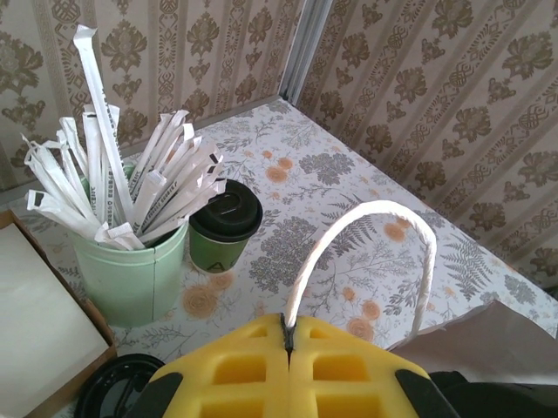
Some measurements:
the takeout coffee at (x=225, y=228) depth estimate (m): 0.368
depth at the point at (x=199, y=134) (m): 0.640
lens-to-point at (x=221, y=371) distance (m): 0.071
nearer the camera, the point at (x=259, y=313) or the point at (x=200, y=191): point at (x=200, y=191)
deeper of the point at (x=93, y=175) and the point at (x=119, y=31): point at (x=119, y=31)
